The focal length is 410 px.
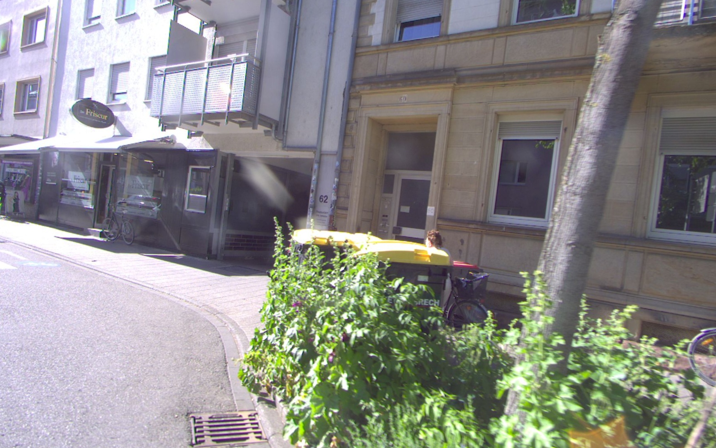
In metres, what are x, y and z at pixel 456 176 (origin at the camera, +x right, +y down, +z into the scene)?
(1.75, -0.81, 7.30)

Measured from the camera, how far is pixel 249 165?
44.0 ft

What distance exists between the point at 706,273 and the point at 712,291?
241mm

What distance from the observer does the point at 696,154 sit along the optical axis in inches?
226

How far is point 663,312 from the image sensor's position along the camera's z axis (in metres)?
5.60

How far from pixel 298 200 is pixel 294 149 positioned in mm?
4399

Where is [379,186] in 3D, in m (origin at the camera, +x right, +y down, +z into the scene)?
(0.45, -0.76, 8.81)

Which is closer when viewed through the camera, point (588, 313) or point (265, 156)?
point (588, 313)

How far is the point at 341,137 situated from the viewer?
854 cm

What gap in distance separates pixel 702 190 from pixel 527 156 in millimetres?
4110

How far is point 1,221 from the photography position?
14965 millimetres

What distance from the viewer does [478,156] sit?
7139 millimetres

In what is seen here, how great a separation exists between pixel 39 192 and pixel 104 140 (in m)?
5.91

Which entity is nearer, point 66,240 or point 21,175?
point 66,240

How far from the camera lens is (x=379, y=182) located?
28.9 feet

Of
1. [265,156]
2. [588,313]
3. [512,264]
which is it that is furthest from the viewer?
[265,156]

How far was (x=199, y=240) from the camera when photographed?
10.9 m

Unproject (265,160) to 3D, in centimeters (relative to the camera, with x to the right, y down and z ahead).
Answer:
(-269, -178, 1201)

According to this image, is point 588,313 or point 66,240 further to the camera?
point 66,240

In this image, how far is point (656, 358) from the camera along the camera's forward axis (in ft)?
18.1

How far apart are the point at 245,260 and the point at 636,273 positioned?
927cm

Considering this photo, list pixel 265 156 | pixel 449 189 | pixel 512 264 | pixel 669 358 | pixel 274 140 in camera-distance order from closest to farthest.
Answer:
pixel 669 358 → pixel 512 264 → pixel 449 189 → pixel 274 140 → pixel 265 156

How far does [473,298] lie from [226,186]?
7.75 meters
